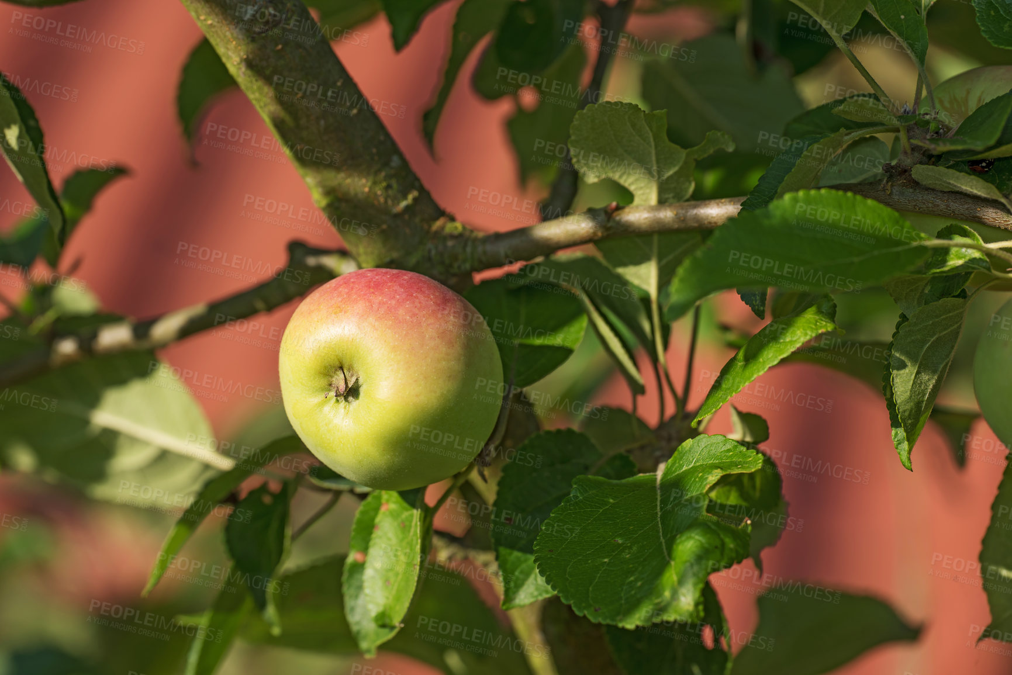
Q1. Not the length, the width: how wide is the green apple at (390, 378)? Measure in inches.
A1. approx. 2.8 in

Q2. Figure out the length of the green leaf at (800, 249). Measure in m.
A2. approx. 0.061 m

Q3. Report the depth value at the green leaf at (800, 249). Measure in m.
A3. approx. 0.257 m

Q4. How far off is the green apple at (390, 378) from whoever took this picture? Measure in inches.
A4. approx. 12.2 in

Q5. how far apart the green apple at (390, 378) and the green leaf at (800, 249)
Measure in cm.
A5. approx. 12.5 cm

